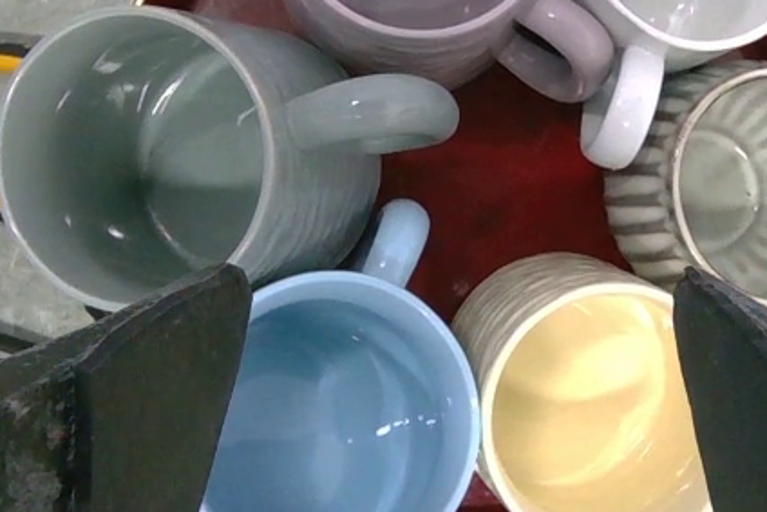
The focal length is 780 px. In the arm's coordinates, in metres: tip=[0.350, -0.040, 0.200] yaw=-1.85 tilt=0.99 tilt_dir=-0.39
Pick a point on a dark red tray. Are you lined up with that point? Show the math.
Dark red tray: pixel (483, 174)
Going straight down, the gripper lands at: (413, 270)
Error right in the image ≈ 0.034 m
Error up in the image ≈ 0.041 m
Image right, in the arm's axes = (cos(yaw), sin(yaw)) = (cos(-1.85), sin(-1.85)) = (-0.276, -0.961)
Image up, in the arm's axes = (-sin(yaw), cos(yaw)) = (0.961, -0.276)
Move = error right · image right + error up · image up = 0.034 · (-0.276, -0.961) + 0.041 · (0.961, -0.276) = (0.030, -0.044) m
Goal = tip + move = (0.350, -0.040) + (0.030, -0.044) = (0.380, -0.084) m
Length of the move = √(0.030² + (-0.044)²) = 0.053 m
Lined up (within 0.02 m)? 0.053 ≥ 0.02, so no
